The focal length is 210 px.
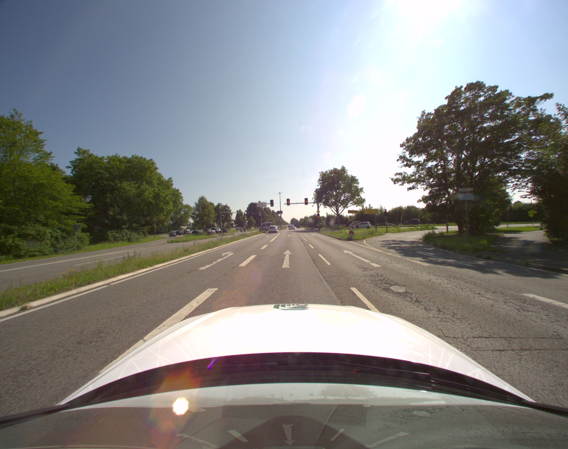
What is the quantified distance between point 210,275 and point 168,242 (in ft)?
85.5

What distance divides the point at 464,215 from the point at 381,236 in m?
7.83

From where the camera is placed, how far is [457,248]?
11584mm

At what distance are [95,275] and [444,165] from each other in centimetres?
2606

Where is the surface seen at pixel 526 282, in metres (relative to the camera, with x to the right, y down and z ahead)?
(6.10, 1.49, 5.44)

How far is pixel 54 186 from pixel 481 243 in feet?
103

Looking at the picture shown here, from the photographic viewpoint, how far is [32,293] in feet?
15.5

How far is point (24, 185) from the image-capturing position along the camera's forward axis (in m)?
16.5

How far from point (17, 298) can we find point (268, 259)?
7.29 metres

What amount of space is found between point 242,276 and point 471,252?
10.9 m

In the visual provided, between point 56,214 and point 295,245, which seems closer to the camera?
point 295,245

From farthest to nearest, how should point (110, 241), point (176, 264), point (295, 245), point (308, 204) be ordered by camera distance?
point (308, 204) > point (110, 241) > point (295, 245) > point (176, 264)

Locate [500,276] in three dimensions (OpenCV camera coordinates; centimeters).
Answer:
(607, 151, 608)

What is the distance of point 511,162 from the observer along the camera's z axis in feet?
49.0

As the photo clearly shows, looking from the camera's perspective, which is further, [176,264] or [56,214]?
[56,214]

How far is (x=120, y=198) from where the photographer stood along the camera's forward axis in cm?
3477

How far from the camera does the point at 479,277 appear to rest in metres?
5.96

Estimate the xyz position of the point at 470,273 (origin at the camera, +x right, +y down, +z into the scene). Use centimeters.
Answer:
(556, 150, 646)

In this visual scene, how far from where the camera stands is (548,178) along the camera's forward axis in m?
10.2

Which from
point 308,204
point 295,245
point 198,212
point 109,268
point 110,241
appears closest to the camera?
point 109,268

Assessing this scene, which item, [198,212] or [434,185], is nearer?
[434,185]

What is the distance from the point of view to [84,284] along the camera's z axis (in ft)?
18.3

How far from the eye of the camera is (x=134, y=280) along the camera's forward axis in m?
6.26
